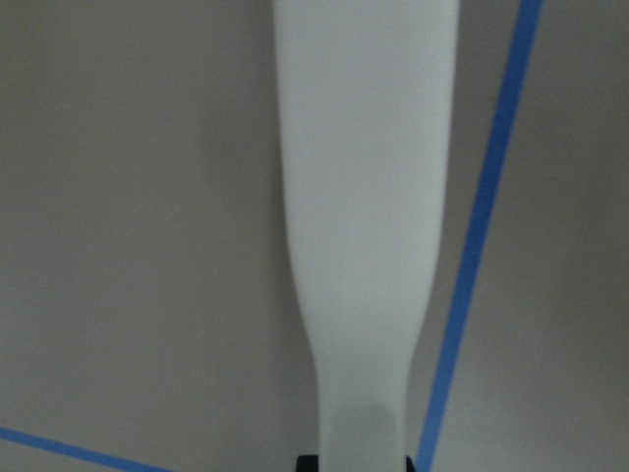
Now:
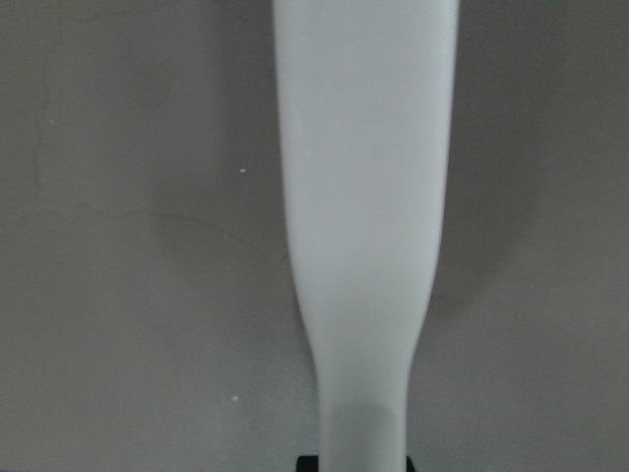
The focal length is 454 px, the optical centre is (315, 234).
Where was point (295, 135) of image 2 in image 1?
moved
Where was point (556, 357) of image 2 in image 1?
out of view
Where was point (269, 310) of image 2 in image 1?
out of view
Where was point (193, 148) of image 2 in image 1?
out of view
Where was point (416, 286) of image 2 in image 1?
moved
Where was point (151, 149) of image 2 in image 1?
out of view
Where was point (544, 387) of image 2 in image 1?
out of view
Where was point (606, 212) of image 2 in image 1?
out of view
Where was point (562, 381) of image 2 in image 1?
out of view
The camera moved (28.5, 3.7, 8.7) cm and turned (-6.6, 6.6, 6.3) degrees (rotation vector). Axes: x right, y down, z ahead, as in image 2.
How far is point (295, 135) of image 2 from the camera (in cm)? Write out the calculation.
In image 1: it moved, so can't triangulate
Depth ≈ 14.9 cm
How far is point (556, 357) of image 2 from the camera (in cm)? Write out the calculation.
In image 1: out of view, so can't triangulate
Depth ≈ 18.8 cm
